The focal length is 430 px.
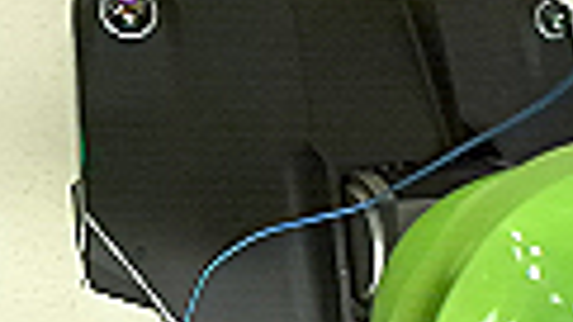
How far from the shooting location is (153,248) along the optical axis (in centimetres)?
38.5

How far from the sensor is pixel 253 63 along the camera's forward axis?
446 millimetres

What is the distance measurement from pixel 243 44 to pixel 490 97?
0.31m

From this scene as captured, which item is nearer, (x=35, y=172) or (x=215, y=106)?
(x=215, y=106)

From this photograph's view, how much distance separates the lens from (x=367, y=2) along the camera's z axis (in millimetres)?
556

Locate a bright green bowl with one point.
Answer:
(532, 253)

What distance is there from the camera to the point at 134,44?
423 mm

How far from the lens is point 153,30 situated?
42.8cm

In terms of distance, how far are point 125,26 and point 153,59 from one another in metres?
0.04

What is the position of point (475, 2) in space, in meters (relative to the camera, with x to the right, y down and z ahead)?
(0.247, -0.207, 0.555)

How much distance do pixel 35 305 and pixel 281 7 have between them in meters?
0.56

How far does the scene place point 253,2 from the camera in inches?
18.17

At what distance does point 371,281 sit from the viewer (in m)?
0.35

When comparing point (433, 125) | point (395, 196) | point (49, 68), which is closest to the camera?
point (395, 196)

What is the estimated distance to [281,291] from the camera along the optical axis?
394 millimetres

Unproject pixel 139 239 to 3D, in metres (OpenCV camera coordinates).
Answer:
(-0.131, 0.070, 0.385)

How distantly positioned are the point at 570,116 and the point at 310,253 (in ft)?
1.36

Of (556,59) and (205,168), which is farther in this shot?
(556,59)
